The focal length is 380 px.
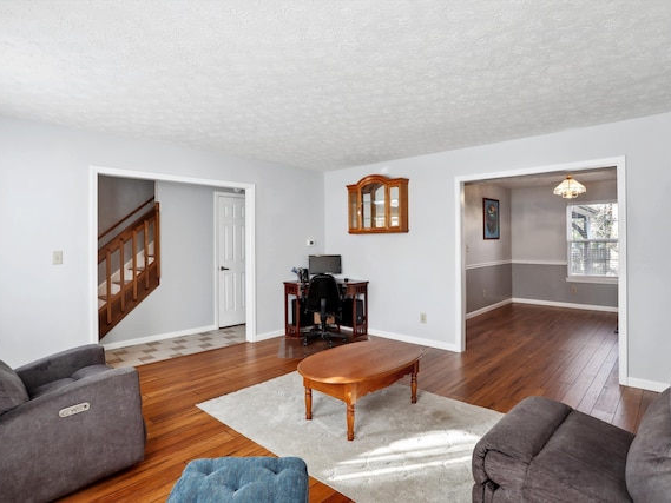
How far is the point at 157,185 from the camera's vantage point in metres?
5.14

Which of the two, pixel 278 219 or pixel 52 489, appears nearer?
pixel 52 489

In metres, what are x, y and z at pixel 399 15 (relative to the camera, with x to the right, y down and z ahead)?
(0.30, -1.11, 1.79)

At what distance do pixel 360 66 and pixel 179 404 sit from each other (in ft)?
9.38

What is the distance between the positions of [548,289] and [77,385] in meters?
7.96

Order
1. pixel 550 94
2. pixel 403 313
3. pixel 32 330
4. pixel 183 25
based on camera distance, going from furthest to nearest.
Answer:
pixel 403 313 > pixel 32 330 > pixel 550 94 > pixel 183 25

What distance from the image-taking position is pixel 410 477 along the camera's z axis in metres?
2.11

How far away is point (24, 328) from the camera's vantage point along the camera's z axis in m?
3.28

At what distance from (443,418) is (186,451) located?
178cm

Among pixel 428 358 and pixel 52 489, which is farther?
pixel 428 358

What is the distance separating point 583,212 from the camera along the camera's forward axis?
7.26 meters

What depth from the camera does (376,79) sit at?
98.6 inches

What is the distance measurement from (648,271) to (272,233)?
406 centimetres

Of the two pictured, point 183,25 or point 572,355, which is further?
point 572,355

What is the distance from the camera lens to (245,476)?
1442mm

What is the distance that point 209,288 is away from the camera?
18.7 feet

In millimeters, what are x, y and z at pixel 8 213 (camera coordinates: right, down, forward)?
(-2774, -320, 3199)

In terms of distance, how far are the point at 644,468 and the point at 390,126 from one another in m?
3.03

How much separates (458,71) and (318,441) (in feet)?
8.34

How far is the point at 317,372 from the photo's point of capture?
2657 millimetres

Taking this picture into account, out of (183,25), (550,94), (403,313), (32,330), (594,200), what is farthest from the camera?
(594,200)

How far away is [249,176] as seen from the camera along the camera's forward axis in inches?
192

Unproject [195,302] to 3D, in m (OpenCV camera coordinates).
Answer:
(-2.05, 0.74, 5.53)
